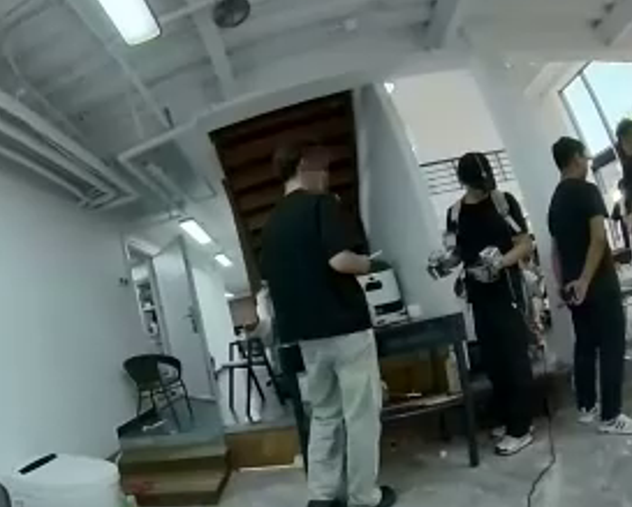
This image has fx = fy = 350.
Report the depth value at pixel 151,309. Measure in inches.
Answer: About 156.5in.
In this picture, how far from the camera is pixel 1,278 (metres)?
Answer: About 1.549m.
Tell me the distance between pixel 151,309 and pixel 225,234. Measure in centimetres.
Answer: About 207.0cm.
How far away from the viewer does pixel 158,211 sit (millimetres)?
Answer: About 4065mm.
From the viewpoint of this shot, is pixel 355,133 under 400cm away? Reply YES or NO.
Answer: YES.
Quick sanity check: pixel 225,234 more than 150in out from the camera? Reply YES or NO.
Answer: YES.
